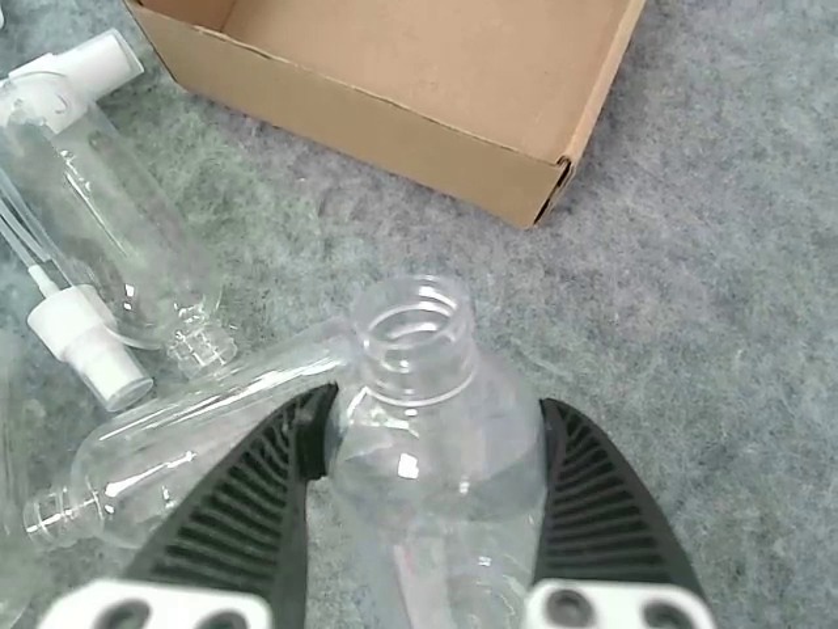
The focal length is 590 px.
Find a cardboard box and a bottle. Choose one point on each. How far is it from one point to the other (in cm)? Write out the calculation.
Cardboard box: pixel (473, 98), depth ≈ 23.9 cm
Bottle: pixel (437, 471), depth ≈ 11.4 cm
Offset across the image ≈ 11.8 cm
Depth offset = 23.9 - 11.4 = 12.5 cm
Total distance = √(offset across the image² + depth offset²) = √(11.8² + 12.5²) = 17.2 cm
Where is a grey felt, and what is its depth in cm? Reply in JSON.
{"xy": [668, 304], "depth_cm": 22.3}
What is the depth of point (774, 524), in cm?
20.7
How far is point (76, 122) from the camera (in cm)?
22.8
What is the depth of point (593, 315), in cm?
22.3
